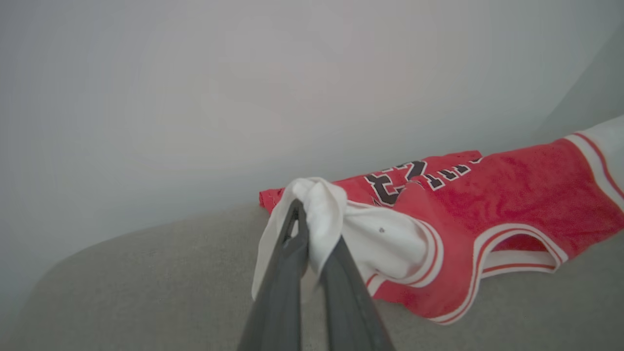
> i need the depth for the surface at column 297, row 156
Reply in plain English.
The surface at column 297, row 156 appears at a camera distance of 0.405 m.
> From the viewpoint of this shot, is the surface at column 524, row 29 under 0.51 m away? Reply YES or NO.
YES
